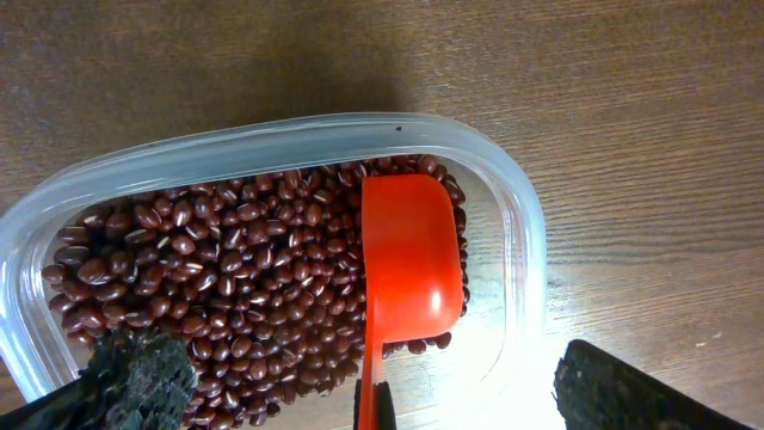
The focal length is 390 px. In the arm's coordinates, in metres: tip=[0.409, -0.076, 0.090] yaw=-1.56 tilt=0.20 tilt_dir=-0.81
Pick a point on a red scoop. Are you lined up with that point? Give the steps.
Red scoop: pixel (411, 263)
Spot straight below the gripper: (358, 267)
Offset right in the image ≈ 0.014 m
Offset up in the image ≈ 0.011 m
Image right, in the arm's axes = (cos(yaw), sin(yaw)) = (cos(-1.56), sin(-1.56)) = (0.011, -1.000)
Image up, in the arm's axes = (-sin(yaw), cos(yaw)) = (1.000, 0.011)
Move = offset right × image right + offset up × image up = 0.014 × (0.011, -1.000) + 0.011 × (1.000, 0.011) = (0.011, -0.014) m
New position = tip + move = (0.409, -0.076) + (0.011, -0.014) = (0.420, -0.090) m
Distance to move = √(0.011² + (-0.014)²) = 0.018 m
Lined up (within 0.02 m)? 0.018 < 0.02, so yes
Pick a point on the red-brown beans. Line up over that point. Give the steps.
Red-brown beans: pixel (239, 287)
Spot straight below the gripper: (358, 267)
Offset right in the image ≈ -0.042 m
Offset up in the image ≈ -0.003 m
Image right, in the arm's axes = (cos(yaw), sin(yaw)) = (cos(-1.56), sin(-1.56)) = (0.011, -1.000)
Image up, in the arm's axes = (-sin(yaw), cos(yaw)) = (1.000, 0.011)
Move = offset right × image right + offset up × image up = -0.042 × (0.011, -1.000) + (-0.003) × (1.000, 0.011) = (-0.003, 0.042) m
New position = tip + move = (0.409, -0.076) + (-0.003, 0.042) = (0.406, -0.034) m
Distance to move = √((-0.003)² + 0.042²) = 0.042 m
Lined up before moving (within 0.02 m)? 0.042 ≥ 0.02, so no
